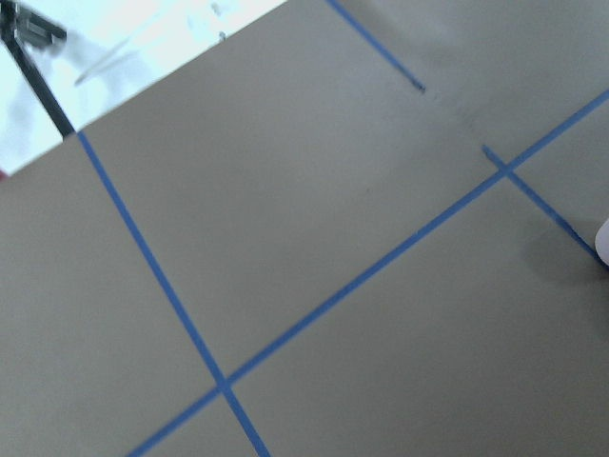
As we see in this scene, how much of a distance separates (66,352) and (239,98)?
1.165ft

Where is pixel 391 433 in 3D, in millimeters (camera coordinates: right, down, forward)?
(81, 189, 412)

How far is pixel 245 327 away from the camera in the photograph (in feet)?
1.501

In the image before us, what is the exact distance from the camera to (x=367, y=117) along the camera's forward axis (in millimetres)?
533

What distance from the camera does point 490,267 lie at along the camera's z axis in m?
0.458

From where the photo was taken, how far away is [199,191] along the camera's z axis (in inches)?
20.45

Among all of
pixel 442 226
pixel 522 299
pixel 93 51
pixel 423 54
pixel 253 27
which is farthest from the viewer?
pixel 93 51

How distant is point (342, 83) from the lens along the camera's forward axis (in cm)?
55.5

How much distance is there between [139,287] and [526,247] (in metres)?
0.418

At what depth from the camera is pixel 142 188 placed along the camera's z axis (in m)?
0.528

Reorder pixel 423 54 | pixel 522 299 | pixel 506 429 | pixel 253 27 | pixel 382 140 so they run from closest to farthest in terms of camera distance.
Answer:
pixel 506 429 → pixel 522 299 → pixel 382 140 → pixel 423 54 → pixel 253 27

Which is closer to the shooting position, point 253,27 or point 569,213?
point 569,213

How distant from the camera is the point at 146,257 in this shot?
50.1cm

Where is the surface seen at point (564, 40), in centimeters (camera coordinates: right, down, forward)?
(32.2, -23.6, 54.5)

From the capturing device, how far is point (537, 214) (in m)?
0.472

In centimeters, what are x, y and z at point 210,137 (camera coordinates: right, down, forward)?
(-11.6, -11.5, 54.5)

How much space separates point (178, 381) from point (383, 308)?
0.726 ft

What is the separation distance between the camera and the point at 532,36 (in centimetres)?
55.2

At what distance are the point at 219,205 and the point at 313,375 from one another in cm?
21.6

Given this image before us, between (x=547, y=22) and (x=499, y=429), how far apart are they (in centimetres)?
49.0

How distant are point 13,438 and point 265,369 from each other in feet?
0.856

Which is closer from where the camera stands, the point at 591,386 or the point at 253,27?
the point at 591,386
